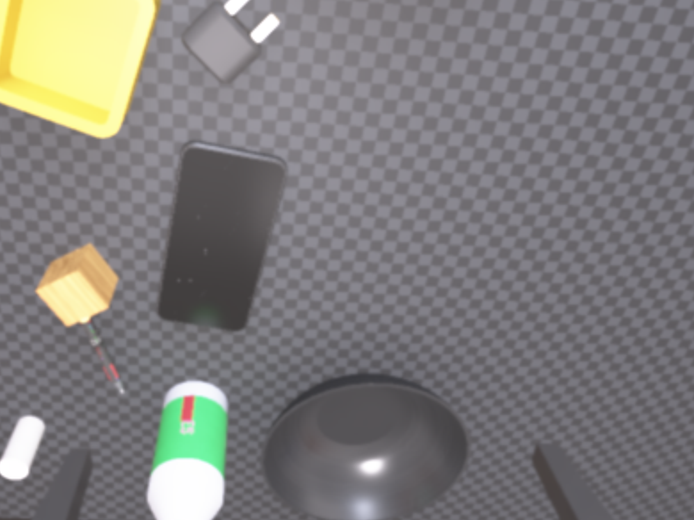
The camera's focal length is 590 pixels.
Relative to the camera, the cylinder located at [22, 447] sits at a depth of 0.477 metres.
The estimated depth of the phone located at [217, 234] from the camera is 0.415 metres.
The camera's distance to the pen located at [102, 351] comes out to 0.461 metres.
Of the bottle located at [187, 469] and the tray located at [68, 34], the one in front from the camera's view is the tray.
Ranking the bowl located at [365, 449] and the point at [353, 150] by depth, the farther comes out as the bowl located at [365, 449].
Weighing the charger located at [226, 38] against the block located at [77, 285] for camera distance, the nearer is the charger.
